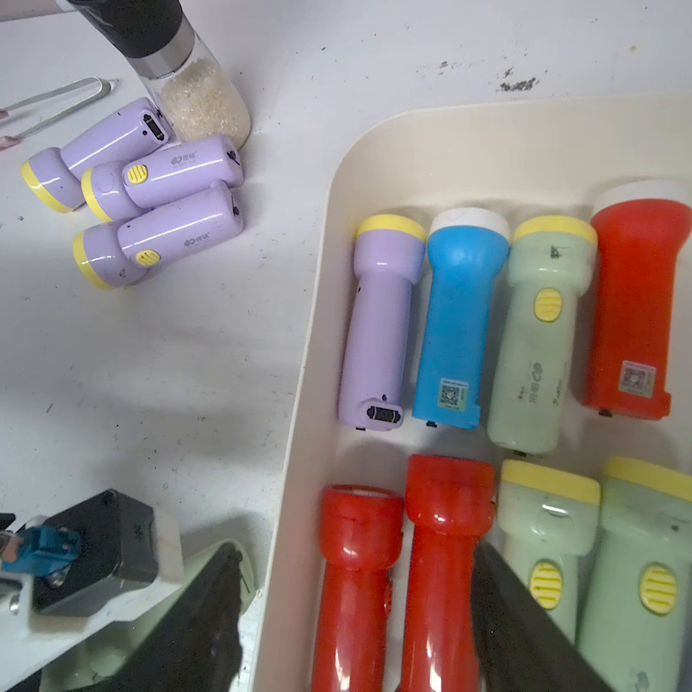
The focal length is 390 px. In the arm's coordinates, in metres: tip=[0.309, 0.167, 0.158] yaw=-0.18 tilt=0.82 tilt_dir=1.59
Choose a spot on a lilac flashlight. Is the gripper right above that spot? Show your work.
Lilac flashlight: pixel (391, 239)
Going straight down, the gripper lands at: (402, 523)
Error right in the image ≈ 0.000 m
Error up in the image ≈ 0.147 m
Image right, in the arm's axes = (cos(yaw), sin(yaw)) = (cos(-0.18), sin(-0.18)) = (0.984, -0.179)
Image up, in the arm's axes = (-sin(yaw), cos(yaw)) = (0.179, 0.984)
Move = error right · image right + error up · image up = 0.000 · (0.984, -0.179) + 0.147 · (0.179, 0.984) = (0.026, 0.145) m
Goal = tip + move = (0.309, 0.167) + (0.026, 0.145) = (0.335, 0.312) m
Distance to move = √(0.026² + 0.145²) = 0.147 m
Lined up (within 0.02 m)? 0.147 ≥ 0.02, so no
